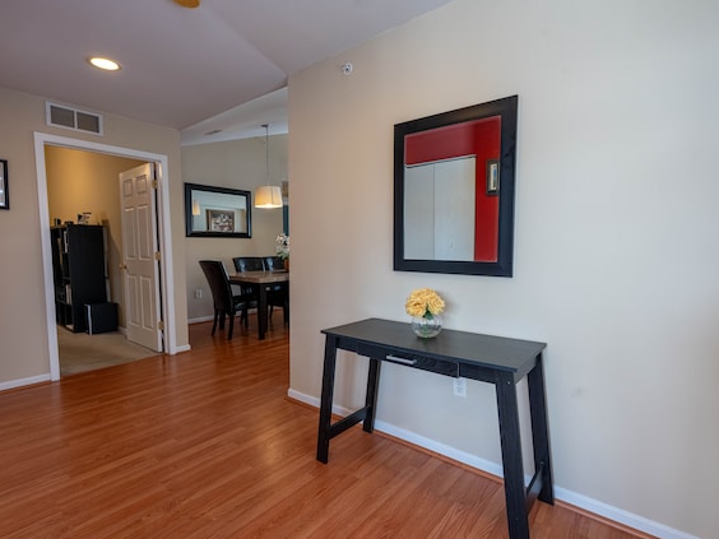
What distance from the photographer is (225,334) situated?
495 centimetres

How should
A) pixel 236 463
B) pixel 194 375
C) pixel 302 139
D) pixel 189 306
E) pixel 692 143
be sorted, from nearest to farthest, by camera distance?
pixel 692 143, pixel 236 463, pixel 302 139, pixel 194 375, pixel 189 306

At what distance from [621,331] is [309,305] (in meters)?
1.87

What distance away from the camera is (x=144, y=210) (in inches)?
163

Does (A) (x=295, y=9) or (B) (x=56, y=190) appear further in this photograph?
(B) (x=56, y=190)

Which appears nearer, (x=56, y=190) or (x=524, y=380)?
(x=524, y=380)

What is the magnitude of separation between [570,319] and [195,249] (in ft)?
17.2

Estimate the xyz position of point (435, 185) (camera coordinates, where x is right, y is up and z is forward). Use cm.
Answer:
(40, 45, 200)

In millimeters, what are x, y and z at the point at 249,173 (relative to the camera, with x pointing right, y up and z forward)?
(-1788, 1560, 6303)

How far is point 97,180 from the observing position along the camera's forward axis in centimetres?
522

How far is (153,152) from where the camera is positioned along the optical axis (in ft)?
12.8

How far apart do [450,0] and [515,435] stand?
2022mm

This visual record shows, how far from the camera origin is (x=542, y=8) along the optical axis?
5.35 ft

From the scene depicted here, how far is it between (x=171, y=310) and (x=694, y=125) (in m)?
4.31

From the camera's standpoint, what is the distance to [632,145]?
143 centimetres

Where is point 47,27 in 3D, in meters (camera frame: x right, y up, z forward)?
(-1.69, 1.32, 2.16)

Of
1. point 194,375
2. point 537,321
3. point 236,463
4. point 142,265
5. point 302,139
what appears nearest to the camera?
point 537,321

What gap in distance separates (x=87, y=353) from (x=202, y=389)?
6.26 feet

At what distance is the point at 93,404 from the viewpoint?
9.34 feet

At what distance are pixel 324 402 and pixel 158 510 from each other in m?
0.85

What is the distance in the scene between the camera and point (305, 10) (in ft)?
6.51

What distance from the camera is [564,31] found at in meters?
1.58

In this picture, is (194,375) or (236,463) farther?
(194,375)
